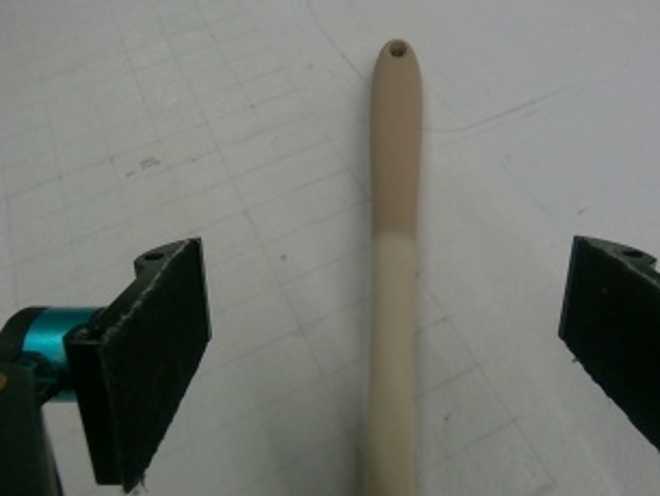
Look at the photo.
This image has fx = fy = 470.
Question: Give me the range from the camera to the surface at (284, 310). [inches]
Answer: 7 inches

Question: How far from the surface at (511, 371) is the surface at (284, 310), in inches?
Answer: 3 inches

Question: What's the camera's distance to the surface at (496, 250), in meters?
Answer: 0.18 meters

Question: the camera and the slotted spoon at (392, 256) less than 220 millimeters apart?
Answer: Yes

